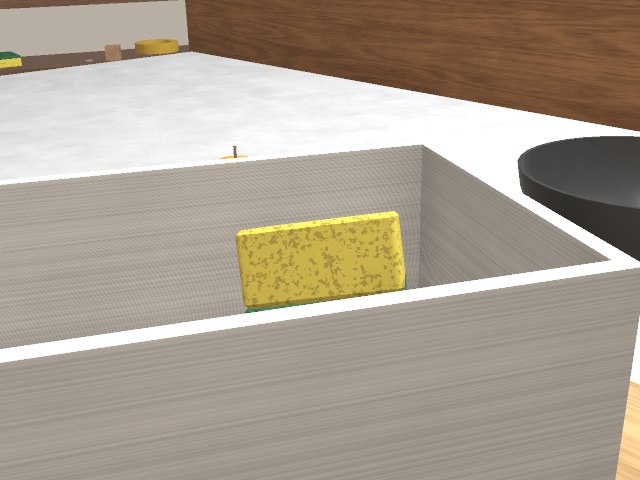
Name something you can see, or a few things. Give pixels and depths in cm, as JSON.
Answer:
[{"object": "sponge", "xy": [320, 261], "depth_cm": 30.9}]

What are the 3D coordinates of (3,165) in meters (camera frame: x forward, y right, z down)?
(0.873, -0.359, -0.085)

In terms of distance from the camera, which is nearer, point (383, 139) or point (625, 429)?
point (625, 429)

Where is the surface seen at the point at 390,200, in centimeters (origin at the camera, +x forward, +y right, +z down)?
(46.0, 4.2, -2.4)

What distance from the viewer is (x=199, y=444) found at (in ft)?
0.846

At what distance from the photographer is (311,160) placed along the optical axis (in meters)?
0.438

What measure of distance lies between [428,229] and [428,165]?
0.039 m

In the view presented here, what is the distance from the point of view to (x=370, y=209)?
45.9 cm

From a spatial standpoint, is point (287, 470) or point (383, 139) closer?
point (287, 470)

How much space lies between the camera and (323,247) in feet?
1.013

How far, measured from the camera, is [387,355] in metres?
0.266

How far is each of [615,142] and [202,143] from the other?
494mm

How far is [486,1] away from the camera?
1077 millimetres

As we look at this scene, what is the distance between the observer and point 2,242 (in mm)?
406

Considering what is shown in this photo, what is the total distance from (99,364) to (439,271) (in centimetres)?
25.5

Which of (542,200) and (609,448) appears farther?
(542,200)

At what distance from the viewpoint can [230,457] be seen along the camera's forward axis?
0.263m

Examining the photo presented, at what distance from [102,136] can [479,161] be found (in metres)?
0.480
